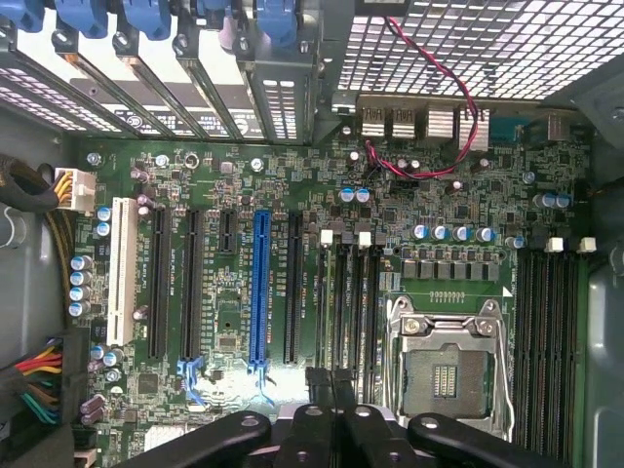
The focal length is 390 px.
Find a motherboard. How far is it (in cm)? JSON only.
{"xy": [250, 265], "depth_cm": 23.7}
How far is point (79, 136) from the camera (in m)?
0.234
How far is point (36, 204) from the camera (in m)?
0.184
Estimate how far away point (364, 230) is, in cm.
23.5
